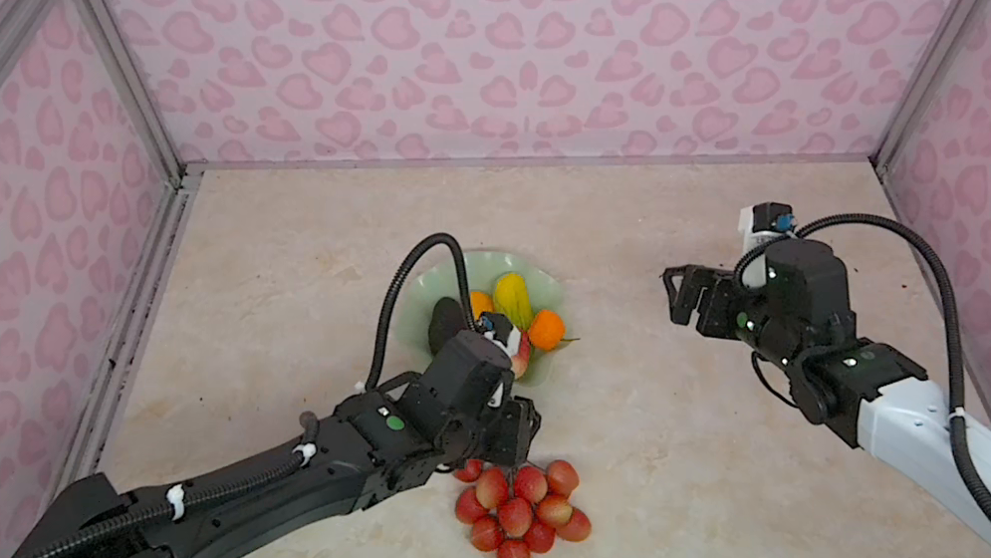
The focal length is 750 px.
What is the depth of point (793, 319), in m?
0.660
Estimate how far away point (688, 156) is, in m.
1.268
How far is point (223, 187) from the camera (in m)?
1.209
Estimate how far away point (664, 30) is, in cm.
108.8
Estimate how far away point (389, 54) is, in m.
1.112
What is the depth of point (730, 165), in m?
1.237
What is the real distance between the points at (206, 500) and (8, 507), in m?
0.560
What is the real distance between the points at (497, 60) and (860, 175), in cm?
62.8
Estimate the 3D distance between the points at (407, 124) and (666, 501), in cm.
68.8
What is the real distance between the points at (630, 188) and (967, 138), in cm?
48.4
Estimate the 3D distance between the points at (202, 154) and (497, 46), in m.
0.544
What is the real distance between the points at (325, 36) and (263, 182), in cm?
27.7
